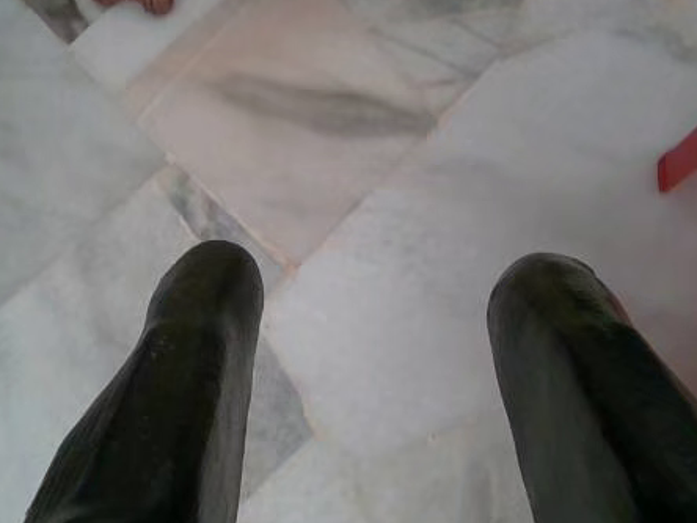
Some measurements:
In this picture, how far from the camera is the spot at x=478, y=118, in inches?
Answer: Looking through the camera, the spot at x=478, y=118 is about 27 in away.
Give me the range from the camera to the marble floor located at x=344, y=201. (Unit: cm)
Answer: The depth of the marble floor located at x=344, y=201 is 67 cm.
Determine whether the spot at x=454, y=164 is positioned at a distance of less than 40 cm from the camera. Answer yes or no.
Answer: no
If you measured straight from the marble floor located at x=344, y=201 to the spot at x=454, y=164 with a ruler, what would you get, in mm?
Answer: Taking depth into account, the marble floor located at x=344, y=201 and the spot at x=454, y=164 are 122 mm apart.
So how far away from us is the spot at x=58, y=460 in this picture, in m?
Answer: The camera sees the spot at x=58, y=460 at a depth of 0.06 m.
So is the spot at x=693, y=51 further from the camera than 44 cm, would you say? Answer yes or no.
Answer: yes
